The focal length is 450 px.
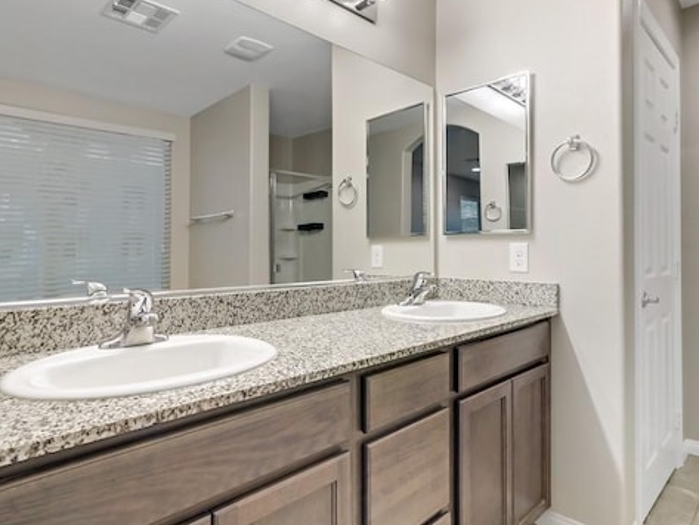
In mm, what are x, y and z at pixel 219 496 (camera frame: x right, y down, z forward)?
(-225, 404, 793)

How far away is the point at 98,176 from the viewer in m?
1.16

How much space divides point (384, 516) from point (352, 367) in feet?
1.34

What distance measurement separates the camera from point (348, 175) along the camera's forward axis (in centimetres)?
188

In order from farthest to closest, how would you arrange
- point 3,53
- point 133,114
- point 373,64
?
point 373,64, point 133,114, point 3,53

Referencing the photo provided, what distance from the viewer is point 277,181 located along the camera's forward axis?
5.25 ft

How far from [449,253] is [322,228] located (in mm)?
693

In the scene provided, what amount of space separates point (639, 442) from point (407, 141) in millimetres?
1569

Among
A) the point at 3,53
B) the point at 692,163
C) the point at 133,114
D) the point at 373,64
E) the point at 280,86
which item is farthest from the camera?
the point at 692,163

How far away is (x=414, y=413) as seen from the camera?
46.5 inches

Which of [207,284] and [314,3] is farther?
[314,3]

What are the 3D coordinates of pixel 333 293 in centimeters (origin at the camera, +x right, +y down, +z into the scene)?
(-6, 12, 174)

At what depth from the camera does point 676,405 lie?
91.0 inches

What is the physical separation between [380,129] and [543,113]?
679mm

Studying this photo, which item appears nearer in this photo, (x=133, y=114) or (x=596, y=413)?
(x=133, y=114)

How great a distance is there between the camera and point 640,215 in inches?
69.4

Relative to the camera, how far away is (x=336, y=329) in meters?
1.39

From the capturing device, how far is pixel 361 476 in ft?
3.45

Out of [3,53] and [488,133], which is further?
[488,133]

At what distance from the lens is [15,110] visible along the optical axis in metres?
1.06

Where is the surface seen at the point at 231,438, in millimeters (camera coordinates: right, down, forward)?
(-207, 307, 799)

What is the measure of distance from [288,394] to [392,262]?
1207 mm

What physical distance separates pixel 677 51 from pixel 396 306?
2071 millimetres
